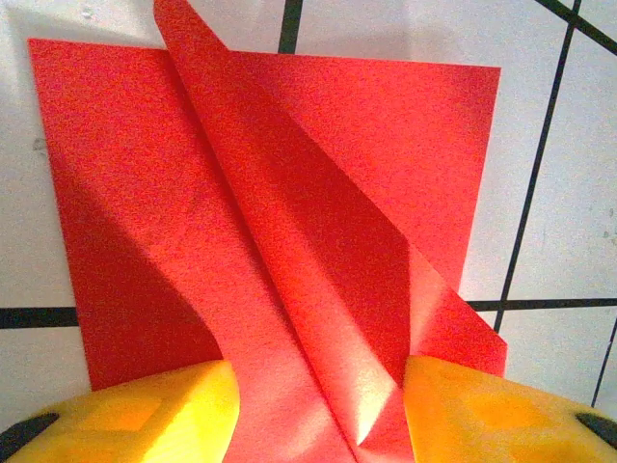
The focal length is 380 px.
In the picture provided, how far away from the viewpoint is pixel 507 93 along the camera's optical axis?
11.8 centimetres

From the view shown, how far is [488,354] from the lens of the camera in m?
0.103

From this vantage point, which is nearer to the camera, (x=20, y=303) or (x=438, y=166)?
(x=20, y=303)

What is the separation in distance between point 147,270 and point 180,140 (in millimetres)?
27

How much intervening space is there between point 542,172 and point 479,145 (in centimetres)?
3.7

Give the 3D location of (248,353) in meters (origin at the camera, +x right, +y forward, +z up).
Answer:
(-0.014, 0.091, -0.029)

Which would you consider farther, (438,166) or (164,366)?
(438,166)

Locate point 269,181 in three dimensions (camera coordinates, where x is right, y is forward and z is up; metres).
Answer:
(-0.007, 0.073, 0.010)

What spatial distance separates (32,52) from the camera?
6.1 cm

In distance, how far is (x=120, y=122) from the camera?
2.73 inches

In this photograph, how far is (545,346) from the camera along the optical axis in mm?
161

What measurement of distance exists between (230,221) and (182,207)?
0.42 inches

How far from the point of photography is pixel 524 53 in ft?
0.388

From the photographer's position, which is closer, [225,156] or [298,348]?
[225,156]

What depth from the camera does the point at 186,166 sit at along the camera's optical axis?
0.076m

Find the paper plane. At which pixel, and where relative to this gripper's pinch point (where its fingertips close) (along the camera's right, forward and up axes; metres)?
(290, 184), offset (-0.005, -0.020, 0.044)

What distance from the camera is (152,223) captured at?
76 millimetres

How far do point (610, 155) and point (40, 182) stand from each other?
0.194m
